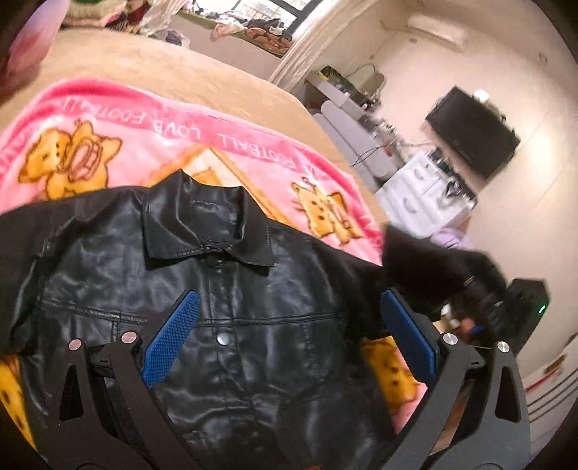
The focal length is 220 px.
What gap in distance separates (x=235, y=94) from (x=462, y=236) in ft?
4.954

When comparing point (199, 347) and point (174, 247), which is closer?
point (199, 347)

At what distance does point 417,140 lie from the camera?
5.405 ft

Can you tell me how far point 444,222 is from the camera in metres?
1.176

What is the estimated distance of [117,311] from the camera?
0.164 meters

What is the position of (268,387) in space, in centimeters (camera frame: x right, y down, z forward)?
(-2.3, 17.9, 20.8)

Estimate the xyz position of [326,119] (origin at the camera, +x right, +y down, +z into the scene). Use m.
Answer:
(0.389, -1.131, 2.045)

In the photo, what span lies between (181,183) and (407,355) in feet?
1.035

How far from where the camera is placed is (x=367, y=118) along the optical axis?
2.007 metres

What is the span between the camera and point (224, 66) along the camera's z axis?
103.6cm

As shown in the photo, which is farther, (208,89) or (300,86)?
(300,86)

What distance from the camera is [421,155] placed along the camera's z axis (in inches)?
52.98

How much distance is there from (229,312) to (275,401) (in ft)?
0.397

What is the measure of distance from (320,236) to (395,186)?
1.291 meters

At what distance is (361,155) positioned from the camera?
1.641 metres

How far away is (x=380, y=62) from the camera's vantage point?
200.9 centimetres

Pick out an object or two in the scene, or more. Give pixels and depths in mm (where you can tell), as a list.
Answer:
- pink cartoon blanket [252,144]: 549 mm
- black leather jacket [231,231]: 314 mm
- beige bed [162,65]: 623 mm
- wall television [473,133]

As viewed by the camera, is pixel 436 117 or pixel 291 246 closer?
pixel 291 246
